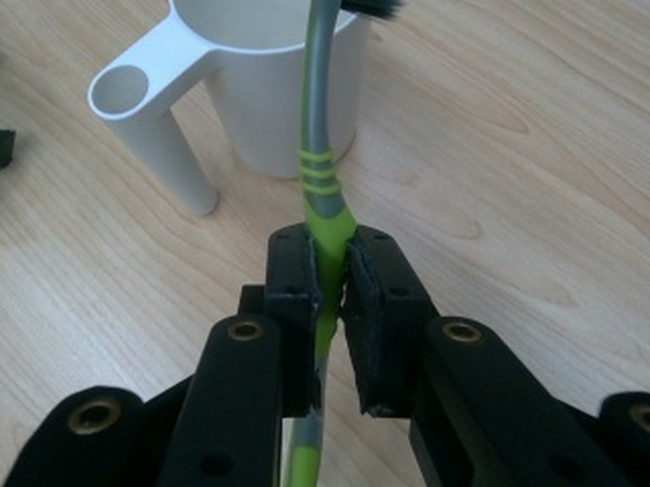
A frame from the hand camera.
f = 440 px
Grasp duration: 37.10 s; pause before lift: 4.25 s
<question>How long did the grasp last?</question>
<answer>37.10 s</answer>
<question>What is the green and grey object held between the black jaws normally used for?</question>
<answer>It is normally used for brushing teeth.</answer>
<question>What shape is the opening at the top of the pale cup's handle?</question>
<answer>The opening is round.</answer>
<question>Camera distance of the spot at pixel (620, 246) (inches)? Return JSON.</question>
<answer>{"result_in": 9}</answer>
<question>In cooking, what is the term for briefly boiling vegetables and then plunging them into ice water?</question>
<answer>Blanching</answer>
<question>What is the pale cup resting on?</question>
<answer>A wood-grain surface</answer>
<question>Depth to the mug @ (261, 92), please. Report lengths in inches. Return JSON.</question>
<answer>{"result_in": 6}</answer>
